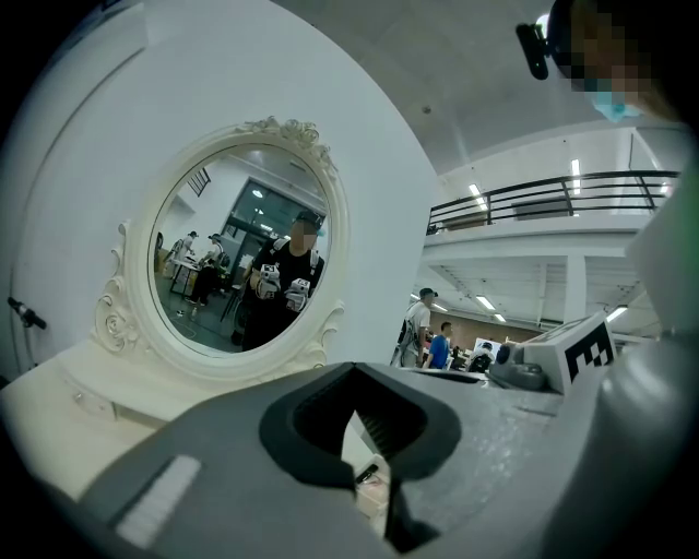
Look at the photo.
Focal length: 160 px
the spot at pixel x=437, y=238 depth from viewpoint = 9 ft
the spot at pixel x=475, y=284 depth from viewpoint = 11 ft
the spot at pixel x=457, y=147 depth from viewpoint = 9 ft
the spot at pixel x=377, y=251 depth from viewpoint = 2 ft
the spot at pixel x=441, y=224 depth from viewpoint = 10 ft
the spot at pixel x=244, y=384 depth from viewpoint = 1 ft
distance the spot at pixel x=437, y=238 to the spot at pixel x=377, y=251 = 8 ft
